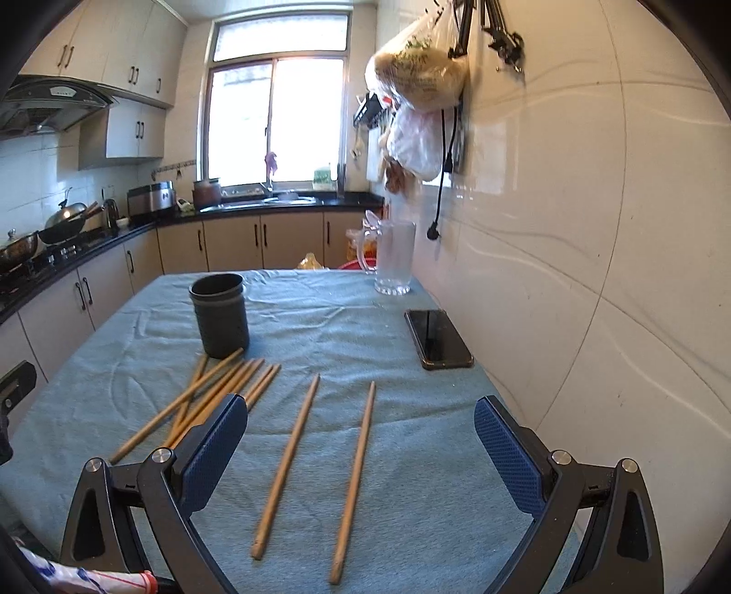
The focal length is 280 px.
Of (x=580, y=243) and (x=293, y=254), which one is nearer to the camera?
(x=580, y=243)

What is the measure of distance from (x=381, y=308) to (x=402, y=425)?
0.934 ft

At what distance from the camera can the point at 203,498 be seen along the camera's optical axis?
6.5cm

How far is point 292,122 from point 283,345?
2067 mm

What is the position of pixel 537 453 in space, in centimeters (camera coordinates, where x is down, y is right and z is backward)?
(4.3, 5.5, -6.7)

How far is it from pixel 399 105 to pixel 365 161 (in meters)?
1.179

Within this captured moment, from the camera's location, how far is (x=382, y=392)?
333 mm

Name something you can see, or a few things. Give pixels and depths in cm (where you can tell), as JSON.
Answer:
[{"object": "glass mug", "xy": [395, 258]}, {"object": "dark holder cup", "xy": [220, 315], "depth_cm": 33.7}]

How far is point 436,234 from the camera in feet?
2.555

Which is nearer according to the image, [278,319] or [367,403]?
[367,403]

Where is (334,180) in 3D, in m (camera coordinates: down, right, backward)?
(-1.024, -0.197, -1.941)

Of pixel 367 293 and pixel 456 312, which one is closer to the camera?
pixel 367 293

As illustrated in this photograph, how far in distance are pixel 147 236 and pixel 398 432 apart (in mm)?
1767

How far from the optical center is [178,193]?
1.734 m

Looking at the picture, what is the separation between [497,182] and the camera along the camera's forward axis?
1.561ft

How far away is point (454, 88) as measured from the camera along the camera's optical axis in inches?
18.83

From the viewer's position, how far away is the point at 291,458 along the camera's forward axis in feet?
0.775

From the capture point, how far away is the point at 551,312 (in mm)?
367
